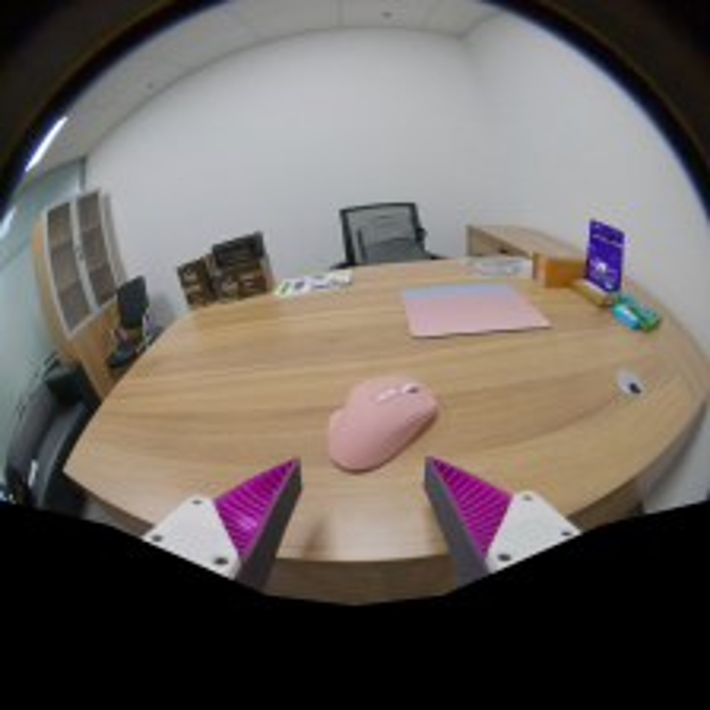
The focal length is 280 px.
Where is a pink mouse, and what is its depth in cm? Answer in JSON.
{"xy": [381, 423], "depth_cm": 24.4}
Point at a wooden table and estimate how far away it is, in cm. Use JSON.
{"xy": [223, 381], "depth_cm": 39.1}
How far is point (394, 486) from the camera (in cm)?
22.1
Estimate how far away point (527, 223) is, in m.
1.586
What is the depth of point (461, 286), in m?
0.572
